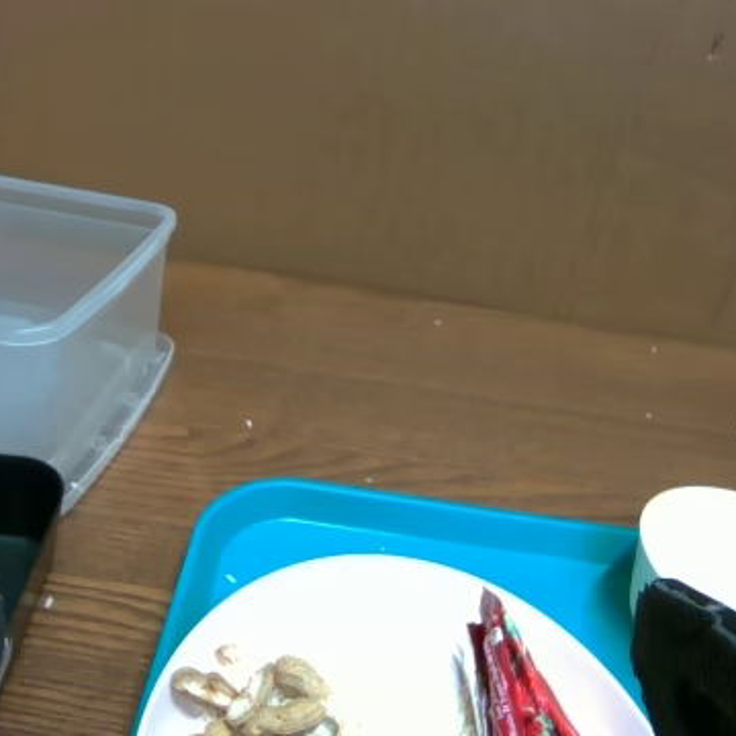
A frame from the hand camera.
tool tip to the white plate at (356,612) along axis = 5.6 inches
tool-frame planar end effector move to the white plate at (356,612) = right: 0.6 inches, down: 5.9 inches
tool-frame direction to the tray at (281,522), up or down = down
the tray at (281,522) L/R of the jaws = left
